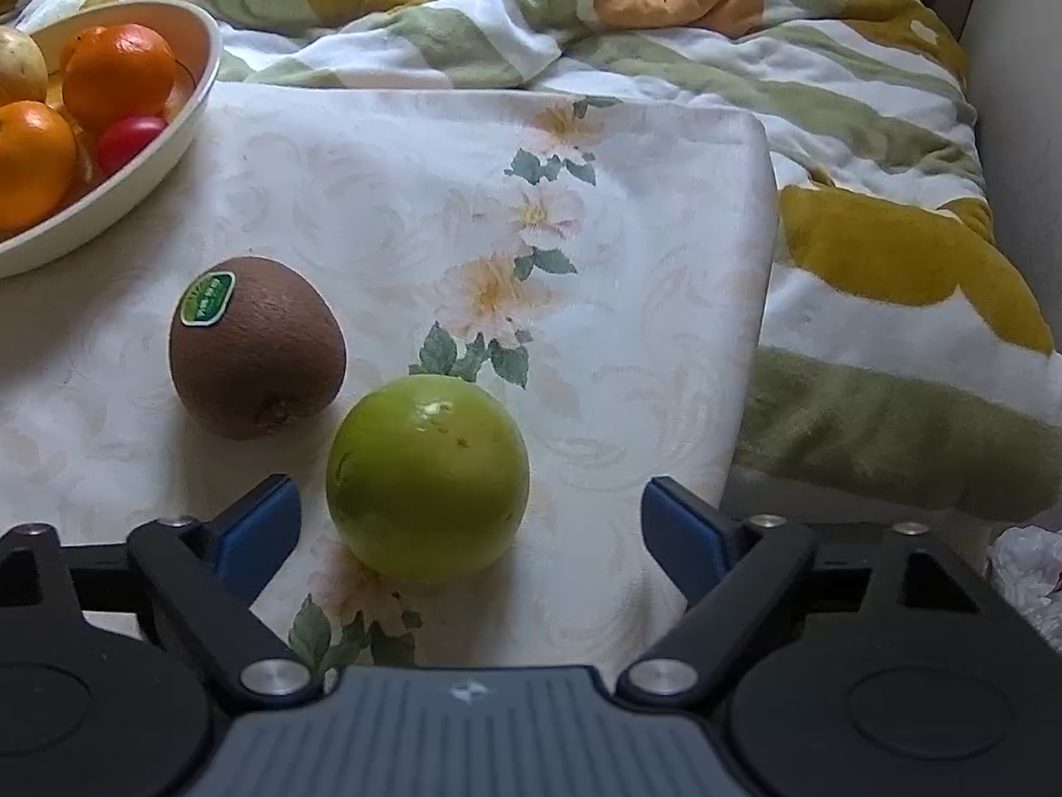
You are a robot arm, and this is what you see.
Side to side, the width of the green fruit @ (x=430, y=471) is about 5 centimeters.
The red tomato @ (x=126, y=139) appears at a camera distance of 24 centimeters.
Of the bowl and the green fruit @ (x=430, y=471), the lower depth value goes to the green fruit.
